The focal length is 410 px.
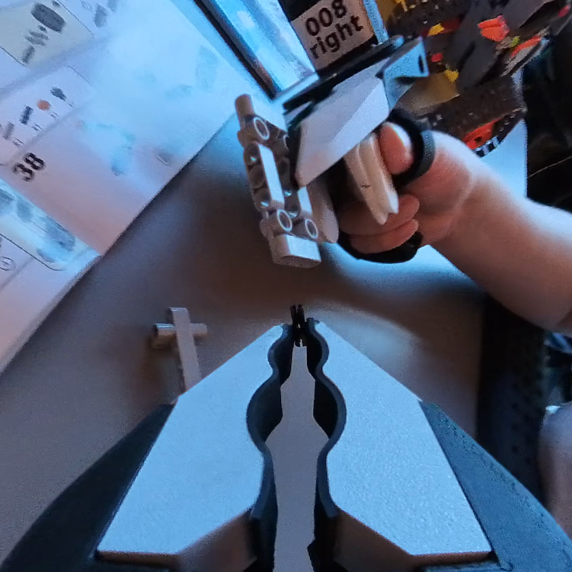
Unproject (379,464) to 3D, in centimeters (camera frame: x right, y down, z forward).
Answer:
(1.8, 3.5, 7.3)

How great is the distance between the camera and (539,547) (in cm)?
5.6

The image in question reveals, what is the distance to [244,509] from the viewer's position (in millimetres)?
65

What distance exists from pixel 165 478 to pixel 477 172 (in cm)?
26.8

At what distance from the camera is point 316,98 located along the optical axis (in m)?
0.242

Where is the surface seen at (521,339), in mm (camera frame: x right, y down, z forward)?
(239, 58, 396)

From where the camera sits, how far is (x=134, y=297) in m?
0.201

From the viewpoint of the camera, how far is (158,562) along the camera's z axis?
0.057m

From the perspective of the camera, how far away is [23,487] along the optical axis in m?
0.142

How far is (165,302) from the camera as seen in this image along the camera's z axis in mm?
209

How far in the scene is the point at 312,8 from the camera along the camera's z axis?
0.259 m

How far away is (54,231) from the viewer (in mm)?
176

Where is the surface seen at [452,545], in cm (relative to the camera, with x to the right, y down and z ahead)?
(2.7, 4.2, 5.7)
